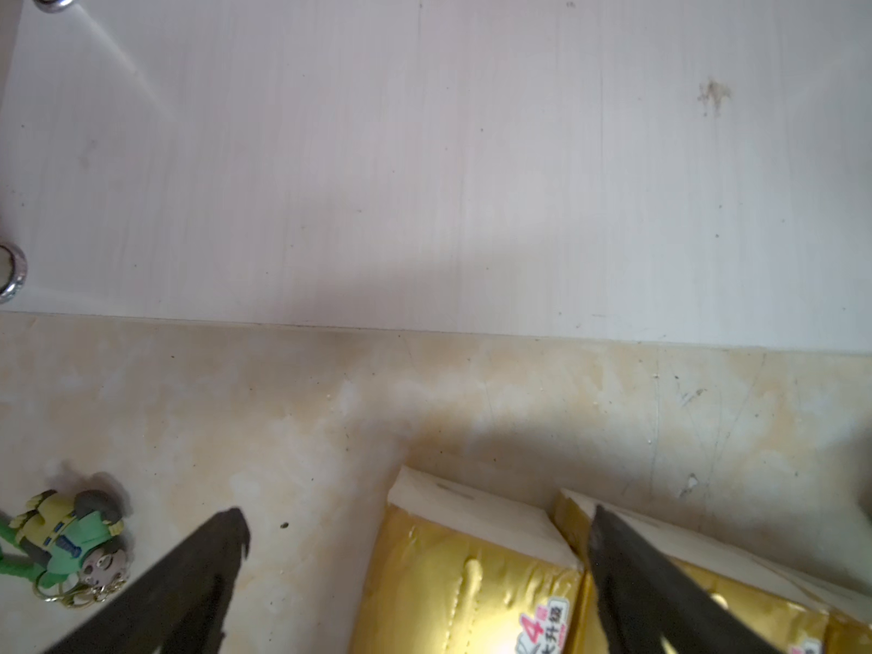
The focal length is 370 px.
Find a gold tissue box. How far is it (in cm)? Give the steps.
Pixel: (476, 570)
Edges: (371, 558), (573, 614)
Apparent size = sqrt((573 - 371)^2 + (614 - 558)^2) = 210 px
Physical size ≈ 8.2 cm
Depth = focal length * physical size / apparent size = 370 * 8.2 / 210 = 14.4 cm
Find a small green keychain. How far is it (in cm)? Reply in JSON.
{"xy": [65, 532], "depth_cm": 21.7}
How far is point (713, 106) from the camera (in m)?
0.167
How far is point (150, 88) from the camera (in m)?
0.195
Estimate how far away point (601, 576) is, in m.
0.087
